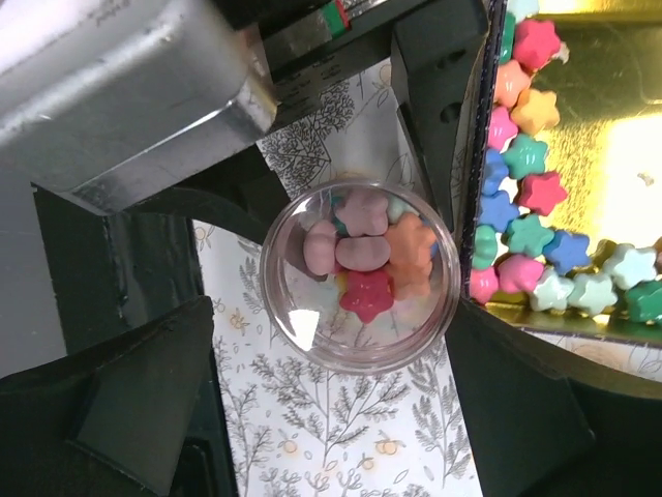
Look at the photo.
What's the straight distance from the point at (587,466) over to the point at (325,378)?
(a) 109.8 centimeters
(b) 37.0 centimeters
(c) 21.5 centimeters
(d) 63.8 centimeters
c
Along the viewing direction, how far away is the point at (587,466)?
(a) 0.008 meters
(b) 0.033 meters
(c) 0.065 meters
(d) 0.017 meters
c
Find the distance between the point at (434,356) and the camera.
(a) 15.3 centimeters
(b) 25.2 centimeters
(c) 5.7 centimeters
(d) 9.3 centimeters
b
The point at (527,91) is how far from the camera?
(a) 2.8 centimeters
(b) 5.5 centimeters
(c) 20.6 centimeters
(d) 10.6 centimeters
c
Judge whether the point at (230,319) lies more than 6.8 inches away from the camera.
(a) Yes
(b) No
a
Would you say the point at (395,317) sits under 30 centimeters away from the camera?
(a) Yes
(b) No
a
